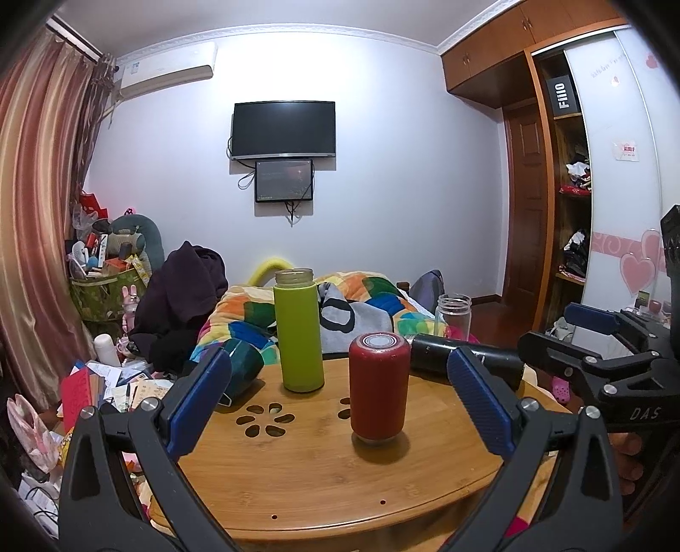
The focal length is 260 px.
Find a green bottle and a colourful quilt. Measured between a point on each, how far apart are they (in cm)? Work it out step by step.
Green bottle: at (296, 297), depth ≈ 34.1 cm
Colourful quilt: at (244, 315), depth ≈ 86.1 cm
Offset across the image ≈ 29.7 cm
Depth offset = 86.1 - 34.1 = 52.0 cm
Straight-line distance = sqrt(offset across the image^2 + depth offset^2) = sqrt(29.7^2 + 52.0^2) = 59.9 cm
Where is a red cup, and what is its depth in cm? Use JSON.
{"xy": [381, 355], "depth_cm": 22.4}
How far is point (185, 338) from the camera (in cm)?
73.3
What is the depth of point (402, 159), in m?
1.891
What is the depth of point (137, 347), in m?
0.734
